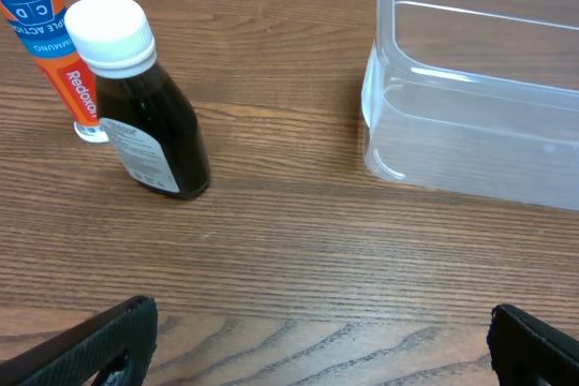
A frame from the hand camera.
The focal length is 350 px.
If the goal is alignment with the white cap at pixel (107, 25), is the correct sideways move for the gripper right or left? Left.
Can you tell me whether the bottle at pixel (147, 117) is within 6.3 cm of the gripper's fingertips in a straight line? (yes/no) No.
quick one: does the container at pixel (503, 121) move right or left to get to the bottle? Left.
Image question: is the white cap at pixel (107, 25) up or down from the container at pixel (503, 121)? Up.
